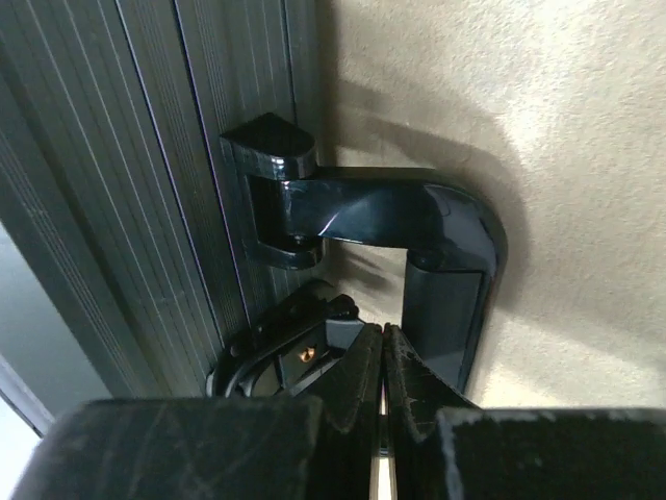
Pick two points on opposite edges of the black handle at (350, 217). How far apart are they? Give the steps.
True size ≈ 8.0 cm
Endpoints: (223, 137), (488, 305)
Size in the image = √((488 − 223)² + (305 − 137)²) = 314 px
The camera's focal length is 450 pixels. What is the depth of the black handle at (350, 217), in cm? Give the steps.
Depth = focal length × true size ÷ size in the image = 450 × 8.0 ÷ 314 = 11.5 cm
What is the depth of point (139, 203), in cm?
9.0
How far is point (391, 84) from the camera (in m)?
0.120
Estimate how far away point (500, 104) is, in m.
0.107
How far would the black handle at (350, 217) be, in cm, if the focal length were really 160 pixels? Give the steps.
Depth = focal length × true size ÷ size in the image = 160 × 8.0 ÷ 314 = 4.1 cm
